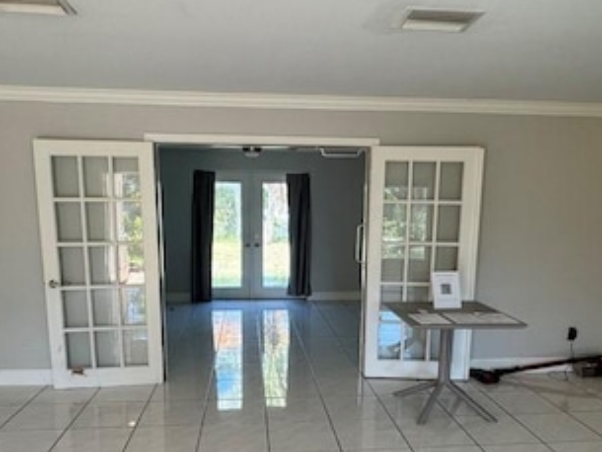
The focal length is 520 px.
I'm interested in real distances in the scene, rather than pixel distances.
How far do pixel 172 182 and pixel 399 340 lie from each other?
16.2 ft

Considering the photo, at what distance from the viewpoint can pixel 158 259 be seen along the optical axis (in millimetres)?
4312

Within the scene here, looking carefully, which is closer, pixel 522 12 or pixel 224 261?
pixel 522 12

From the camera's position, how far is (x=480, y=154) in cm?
430

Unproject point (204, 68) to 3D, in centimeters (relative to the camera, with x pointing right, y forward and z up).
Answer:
(-62, 348, 98)

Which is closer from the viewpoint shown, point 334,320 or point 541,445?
point 541,445

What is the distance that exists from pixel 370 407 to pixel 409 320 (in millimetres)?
753

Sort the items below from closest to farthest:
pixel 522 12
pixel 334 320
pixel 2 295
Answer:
pixel 522 12 → pixel 2 295 → pixel 334 320

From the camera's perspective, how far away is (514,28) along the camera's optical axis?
8.75 feet

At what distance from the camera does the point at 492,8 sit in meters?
2.43

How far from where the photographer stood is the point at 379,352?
4445 mm

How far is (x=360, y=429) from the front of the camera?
3.34 m

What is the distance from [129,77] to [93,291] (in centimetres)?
172

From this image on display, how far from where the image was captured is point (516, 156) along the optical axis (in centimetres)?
450

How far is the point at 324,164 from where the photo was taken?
27.3 ft

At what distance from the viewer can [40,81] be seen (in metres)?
3.91

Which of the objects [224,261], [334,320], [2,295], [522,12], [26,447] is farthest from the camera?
[224,261]

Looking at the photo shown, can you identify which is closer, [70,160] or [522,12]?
[522,12]

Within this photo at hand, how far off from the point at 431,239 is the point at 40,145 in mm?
3217

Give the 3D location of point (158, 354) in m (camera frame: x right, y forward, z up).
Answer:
(-1.20, 4.29, -1.11)

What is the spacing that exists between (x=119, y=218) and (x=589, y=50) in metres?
3.44

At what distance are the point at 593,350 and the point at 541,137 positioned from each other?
2.00 metres

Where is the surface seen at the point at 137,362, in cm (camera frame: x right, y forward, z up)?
(-140, 434, -119)
